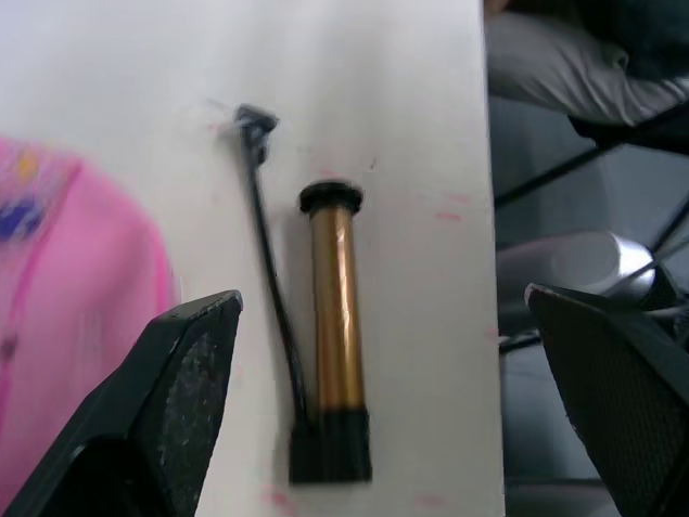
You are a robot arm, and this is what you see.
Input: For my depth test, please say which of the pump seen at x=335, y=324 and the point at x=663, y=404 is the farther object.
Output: the pump seen at x=335, y=324
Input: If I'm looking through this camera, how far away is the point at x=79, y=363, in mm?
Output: roughly 169 millimeters
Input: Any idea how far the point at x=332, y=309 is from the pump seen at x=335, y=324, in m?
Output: roughly 0.010 meters
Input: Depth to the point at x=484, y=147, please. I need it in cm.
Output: roughly 36.9 centimeters
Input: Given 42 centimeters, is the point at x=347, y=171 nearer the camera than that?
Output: yes
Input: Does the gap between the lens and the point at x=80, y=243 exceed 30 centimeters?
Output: no
